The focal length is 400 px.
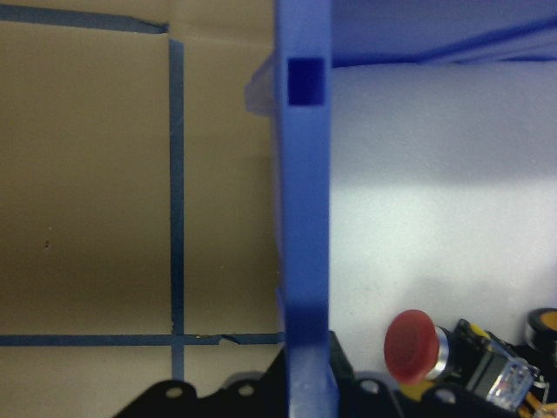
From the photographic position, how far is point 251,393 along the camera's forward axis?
0.110 metres

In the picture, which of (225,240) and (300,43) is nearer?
(300,43)

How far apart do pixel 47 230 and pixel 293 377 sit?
0.857 feet

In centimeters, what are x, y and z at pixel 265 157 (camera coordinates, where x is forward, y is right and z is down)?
(30.5, -1.3, -3.9)

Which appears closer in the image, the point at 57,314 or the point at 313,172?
the point at 313,172

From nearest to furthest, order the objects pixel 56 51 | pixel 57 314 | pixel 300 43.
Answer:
1. pixel 300 43
2. pixel 56 51
3. pixel 57 314

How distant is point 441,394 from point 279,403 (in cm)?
4.3

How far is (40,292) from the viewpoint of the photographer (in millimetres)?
310

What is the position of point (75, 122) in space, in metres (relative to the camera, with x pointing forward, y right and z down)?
(0.284, -0.146, -0.061)

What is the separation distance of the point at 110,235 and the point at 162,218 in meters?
0.041

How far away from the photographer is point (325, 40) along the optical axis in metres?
0.092

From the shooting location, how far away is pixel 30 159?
0.939ft

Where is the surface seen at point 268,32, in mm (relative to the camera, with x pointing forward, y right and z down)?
(284, -10, -124)

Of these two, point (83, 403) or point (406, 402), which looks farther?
point (83, 403)

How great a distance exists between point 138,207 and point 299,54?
0.241m

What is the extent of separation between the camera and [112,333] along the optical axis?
0.325 meters

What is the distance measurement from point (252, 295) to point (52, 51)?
0.752 feet

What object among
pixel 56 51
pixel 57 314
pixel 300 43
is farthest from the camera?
pixel 57 314

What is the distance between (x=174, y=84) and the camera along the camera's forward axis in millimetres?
285

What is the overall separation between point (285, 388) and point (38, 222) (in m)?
0.261

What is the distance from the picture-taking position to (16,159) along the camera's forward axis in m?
0.285

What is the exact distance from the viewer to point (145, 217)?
1.001ft

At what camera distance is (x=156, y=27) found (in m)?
0.274
